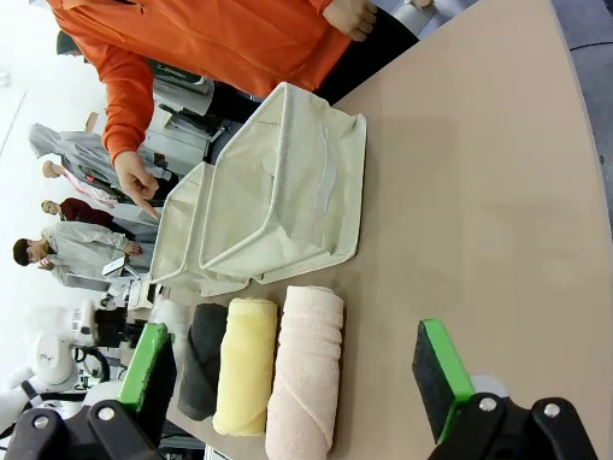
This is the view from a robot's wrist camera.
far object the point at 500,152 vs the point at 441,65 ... point at 441,65
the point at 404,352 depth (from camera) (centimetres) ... 44
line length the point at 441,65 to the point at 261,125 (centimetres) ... 29
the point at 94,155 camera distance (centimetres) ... 252
